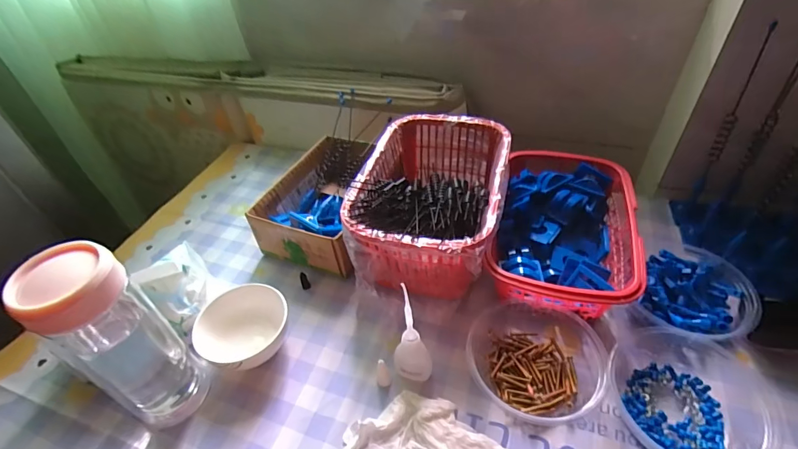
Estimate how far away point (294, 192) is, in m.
0.497
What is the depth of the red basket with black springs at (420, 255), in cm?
48.5
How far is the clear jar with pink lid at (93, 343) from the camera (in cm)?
33.3
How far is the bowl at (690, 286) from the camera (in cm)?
41.2
